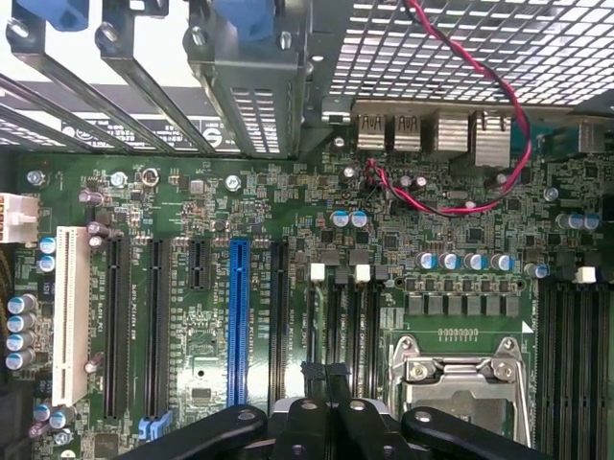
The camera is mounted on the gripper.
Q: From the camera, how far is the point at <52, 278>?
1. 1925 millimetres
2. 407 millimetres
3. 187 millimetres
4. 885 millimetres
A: 3
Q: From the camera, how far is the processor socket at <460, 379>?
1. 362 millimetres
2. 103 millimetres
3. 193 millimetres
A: 3
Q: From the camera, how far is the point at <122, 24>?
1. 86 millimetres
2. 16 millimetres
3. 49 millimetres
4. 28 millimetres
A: 1
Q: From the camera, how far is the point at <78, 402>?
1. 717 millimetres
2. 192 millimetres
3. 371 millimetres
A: 2
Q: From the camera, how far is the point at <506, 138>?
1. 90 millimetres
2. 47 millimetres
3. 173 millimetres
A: 3
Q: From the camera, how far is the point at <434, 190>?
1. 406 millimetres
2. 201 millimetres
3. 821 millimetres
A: 2
